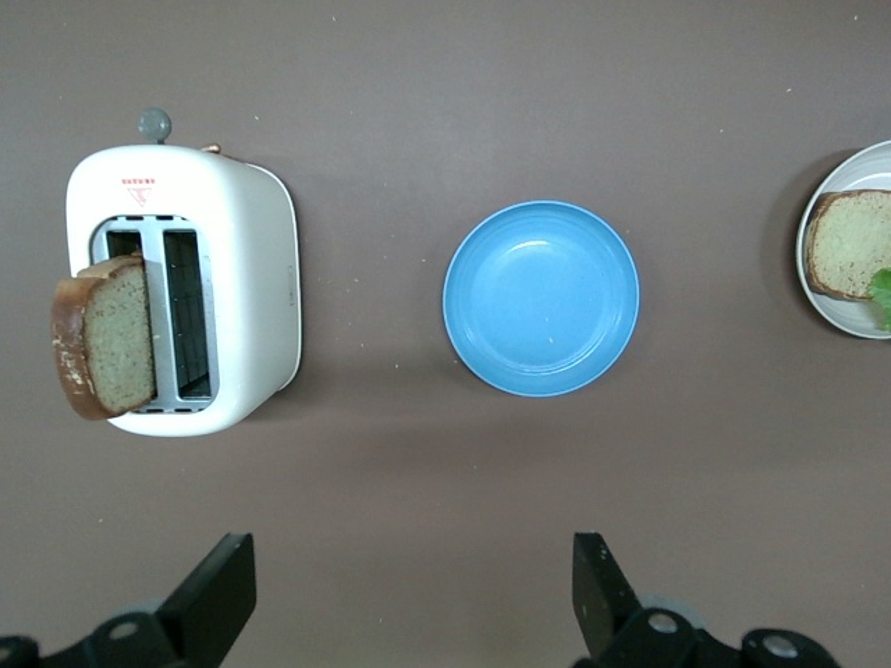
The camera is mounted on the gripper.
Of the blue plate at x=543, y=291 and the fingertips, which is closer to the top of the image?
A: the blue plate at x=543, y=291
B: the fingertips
A
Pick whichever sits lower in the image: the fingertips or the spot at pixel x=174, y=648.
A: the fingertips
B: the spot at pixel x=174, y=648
B
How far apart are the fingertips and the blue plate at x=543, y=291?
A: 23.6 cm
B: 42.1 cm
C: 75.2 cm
B
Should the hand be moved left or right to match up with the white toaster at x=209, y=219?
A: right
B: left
B
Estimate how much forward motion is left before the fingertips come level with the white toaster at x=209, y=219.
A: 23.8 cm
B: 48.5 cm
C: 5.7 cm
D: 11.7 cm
A
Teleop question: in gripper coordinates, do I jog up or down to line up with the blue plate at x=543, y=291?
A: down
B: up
B
